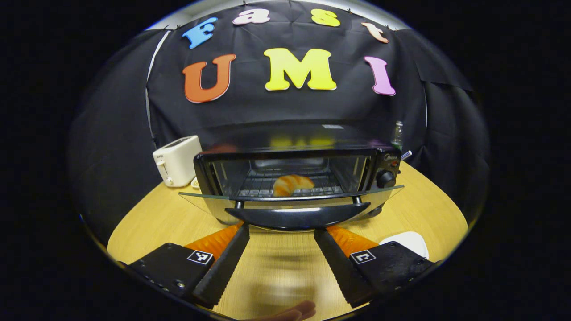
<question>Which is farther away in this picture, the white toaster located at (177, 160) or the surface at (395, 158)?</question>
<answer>white toaster located at (177, 160)</answer>
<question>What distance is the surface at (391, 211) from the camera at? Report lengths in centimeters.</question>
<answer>25.3</answer>
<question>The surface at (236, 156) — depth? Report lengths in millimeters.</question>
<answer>173</answer>
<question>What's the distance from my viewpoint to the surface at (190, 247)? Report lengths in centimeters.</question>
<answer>7.4</answer>
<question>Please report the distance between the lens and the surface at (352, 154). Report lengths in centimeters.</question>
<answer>17.3</answer>
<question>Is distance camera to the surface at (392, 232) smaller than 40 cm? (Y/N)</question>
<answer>Y</answer>
